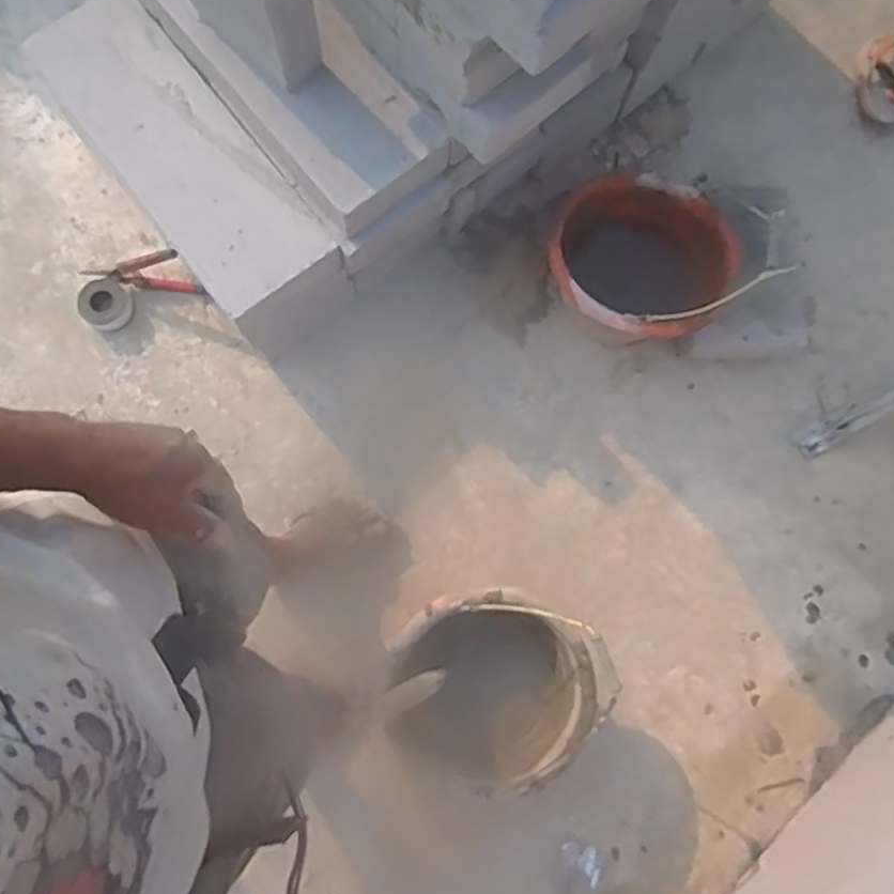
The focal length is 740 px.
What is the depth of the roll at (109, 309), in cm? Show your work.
Edges: (76, 306), (135, 306)
True size ≈ 10.6 cm
Apparent size = 135 − 76 = 59 px
Depth = focal length × true size / apparent size = 740 × 10.6 / 59 = 132.9 cm
